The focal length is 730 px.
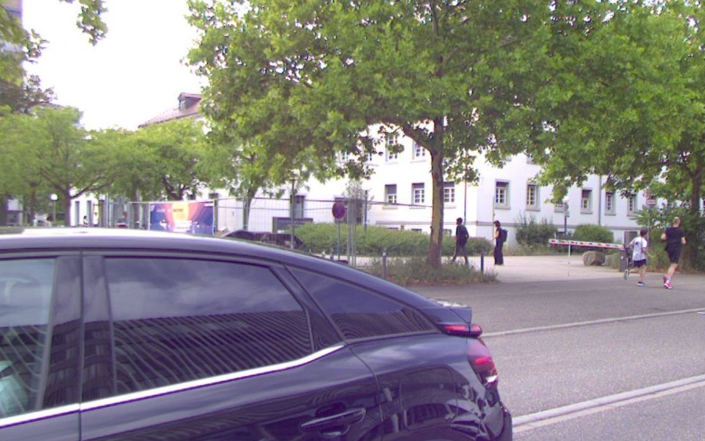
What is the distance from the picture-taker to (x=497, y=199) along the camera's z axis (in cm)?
4273

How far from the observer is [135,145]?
104ft

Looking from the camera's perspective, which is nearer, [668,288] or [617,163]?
[668,288]

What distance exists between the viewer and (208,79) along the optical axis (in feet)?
54.1

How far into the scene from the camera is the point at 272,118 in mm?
16706

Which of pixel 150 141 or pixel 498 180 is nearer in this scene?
pixel 150 141

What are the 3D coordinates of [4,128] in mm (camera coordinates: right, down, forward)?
(-12114, -3080, 25817)

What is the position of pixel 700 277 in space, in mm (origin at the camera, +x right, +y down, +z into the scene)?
(10986, 1746, 23000)

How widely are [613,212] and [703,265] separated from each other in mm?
24428

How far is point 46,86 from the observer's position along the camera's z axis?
7800 centimetres

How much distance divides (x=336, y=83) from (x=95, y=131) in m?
20.9

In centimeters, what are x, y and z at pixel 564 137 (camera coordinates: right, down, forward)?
(442, -165, 1526)

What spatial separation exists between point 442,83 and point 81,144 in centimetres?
2028

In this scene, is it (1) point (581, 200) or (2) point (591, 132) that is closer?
(2) point (591, 132)

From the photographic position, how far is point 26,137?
25.5m

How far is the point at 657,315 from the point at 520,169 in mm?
31032

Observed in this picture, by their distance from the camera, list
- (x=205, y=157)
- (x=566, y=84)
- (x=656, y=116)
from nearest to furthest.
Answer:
(x=566, y=84) → (x=656, y=116) → (x=205, y=157)

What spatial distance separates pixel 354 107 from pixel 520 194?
31.1 metres

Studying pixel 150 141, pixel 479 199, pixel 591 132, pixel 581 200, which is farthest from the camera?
pixel 581 200

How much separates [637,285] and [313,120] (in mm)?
10141

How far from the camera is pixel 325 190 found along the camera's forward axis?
45.5 meters

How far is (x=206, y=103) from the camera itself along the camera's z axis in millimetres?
18161

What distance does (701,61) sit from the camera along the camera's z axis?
2361 centimetres
